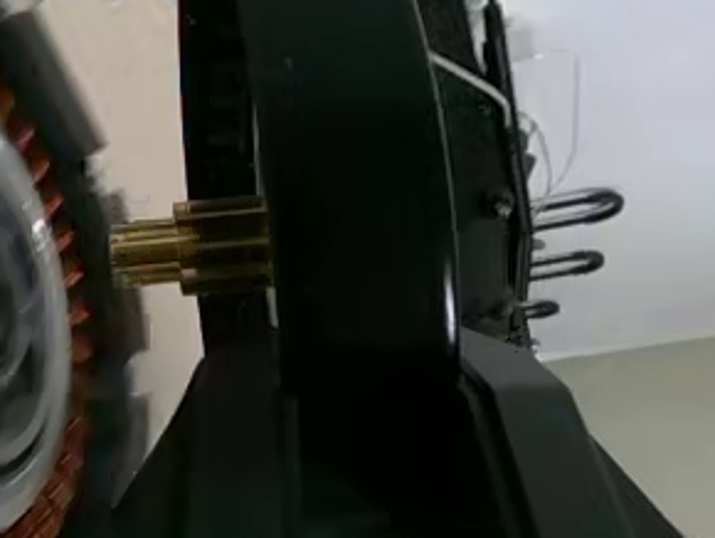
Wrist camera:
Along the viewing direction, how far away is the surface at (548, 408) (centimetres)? 7.4 centimetres
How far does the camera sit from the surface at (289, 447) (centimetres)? 7.0 centimetres
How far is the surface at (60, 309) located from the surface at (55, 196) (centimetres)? 2.0 centimetres
